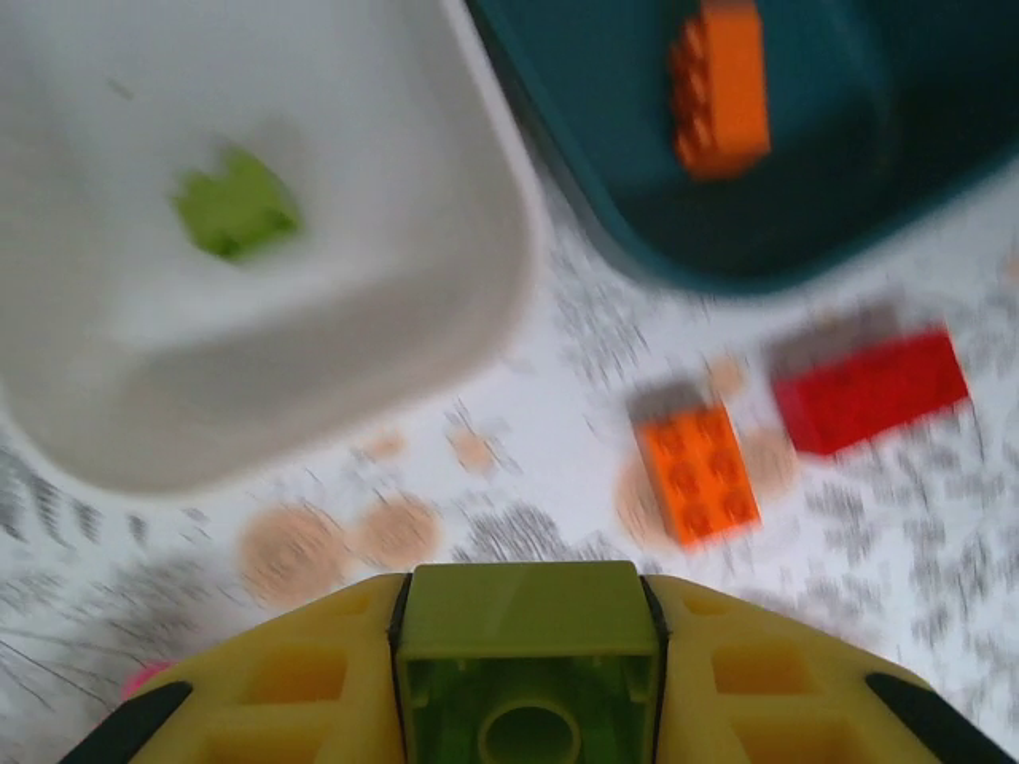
1. When painting this scene from back to front, would the green brick at (529, 664) be painted after the orange brick at (691, 449)?
yes
2. Is the green brick at (529, 664) the wrong answer to 'which is more to the left in this image, the green brick at (529, 664) or the light green lego at (234, 210)?'
yes
3. Measured horizontally, which is nearer the left border of the photo: the green brick at (529, 664) or the orange brick at (691, 449)?
the green brick
4. Ranking the objects by how close they appear to the image's bottom edge, closest first, does the green brick at (529, 664) rank above the light green lego at (234, 210)?
yes
5. Reading this photo right to left, which comes first, the orange brick at (691, 449) or the light green lego at (234, 210)?
the orange brick
